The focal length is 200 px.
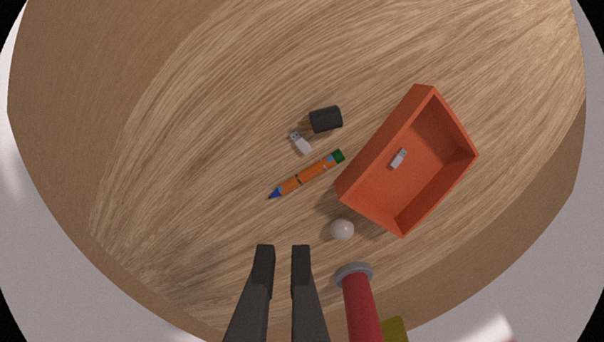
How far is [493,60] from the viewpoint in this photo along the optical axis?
0.665 feet

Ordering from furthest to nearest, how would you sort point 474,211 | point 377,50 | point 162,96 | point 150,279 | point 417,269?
point 150,279
point 417,269
point 474,211
point 162,96
point 377,50

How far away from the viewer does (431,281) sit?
5.912 feet

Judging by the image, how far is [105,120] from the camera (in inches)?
37.38

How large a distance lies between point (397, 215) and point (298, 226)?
7.16 inches

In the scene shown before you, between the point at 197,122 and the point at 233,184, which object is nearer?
the point at 197,122

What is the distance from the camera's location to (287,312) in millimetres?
509

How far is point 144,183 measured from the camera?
1.008 feet

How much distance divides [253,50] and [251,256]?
0.374 m

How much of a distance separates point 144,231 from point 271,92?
0.435 metres

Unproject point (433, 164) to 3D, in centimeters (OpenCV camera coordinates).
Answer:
(22.2, -1.0, 29.1)

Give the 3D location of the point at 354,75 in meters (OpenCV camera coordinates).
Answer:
(0.068, -0.125, 0.237)

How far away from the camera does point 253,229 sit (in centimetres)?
34.9

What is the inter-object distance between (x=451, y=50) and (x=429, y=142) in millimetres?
156

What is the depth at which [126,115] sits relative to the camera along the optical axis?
95.3 centimetres

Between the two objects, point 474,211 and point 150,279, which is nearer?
point 474,211

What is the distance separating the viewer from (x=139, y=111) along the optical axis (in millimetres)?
247
